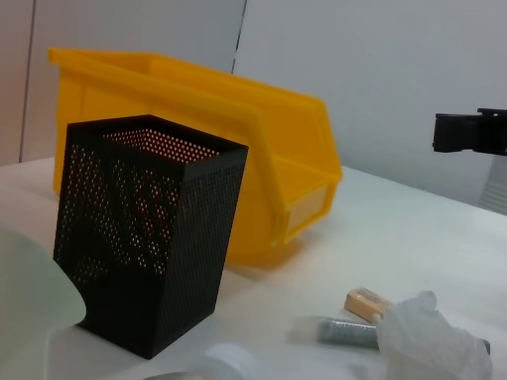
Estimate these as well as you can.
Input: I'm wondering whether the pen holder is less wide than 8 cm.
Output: no
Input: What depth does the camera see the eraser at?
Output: Somewhere near 40.9 cm.
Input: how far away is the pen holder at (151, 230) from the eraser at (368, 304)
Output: ~17.5 cm
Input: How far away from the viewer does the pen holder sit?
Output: 30.2 cm.
